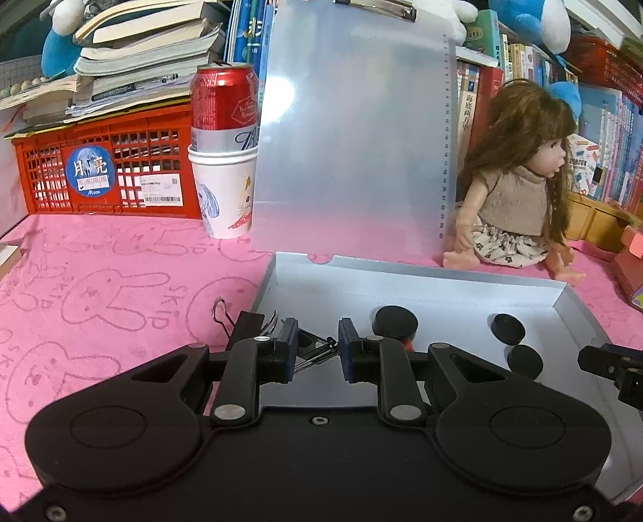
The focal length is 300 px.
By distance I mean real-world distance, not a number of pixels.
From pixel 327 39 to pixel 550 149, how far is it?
28.3cm

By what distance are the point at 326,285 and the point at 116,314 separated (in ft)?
0.60

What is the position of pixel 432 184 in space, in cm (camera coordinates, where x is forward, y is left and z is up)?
(32.2, -13.0, 7.9)

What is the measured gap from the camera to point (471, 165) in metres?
0.32

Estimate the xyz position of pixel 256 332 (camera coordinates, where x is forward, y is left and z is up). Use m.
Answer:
(0.168, 0.036, -0.046)

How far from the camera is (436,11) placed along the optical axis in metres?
0.30

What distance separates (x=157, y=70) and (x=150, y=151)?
10.4cm

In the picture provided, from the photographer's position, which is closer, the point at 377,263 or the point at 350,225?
the point at 377,263

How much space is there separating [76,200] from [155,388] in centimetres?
45.7

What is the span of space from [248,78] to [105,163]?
0.808ft

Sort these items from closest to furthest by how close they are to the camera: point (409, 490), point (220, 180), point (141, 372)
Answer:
point (409, 490), point (141, 372), point (220, 180)

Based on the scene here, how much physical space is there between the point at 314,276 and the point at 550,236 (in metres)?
0.31

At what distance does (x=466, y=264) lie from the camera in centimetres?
30.1

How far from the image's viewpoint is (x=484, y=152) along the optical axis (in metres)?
0.30

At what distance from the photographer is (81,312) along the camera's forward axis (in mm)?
199

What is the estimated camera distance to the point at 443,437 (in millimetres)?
49

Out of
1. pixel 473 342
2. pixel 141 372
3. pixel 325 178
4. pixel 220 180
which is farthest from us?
pixel 325 178

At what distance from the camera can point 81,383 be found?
5.68 inches

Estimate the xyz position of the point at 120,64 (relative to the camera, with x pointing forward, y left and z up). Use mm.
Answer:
(246, 239, 227)

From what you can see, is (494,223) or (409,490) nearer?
(409,490)

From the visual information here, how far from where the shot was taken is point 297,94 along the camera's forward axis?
11.38 inches

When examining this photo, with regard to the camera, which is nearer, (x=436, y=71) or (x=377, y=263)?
(x=377, y=263)

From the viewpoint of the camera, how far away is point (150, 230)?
12.83 inches
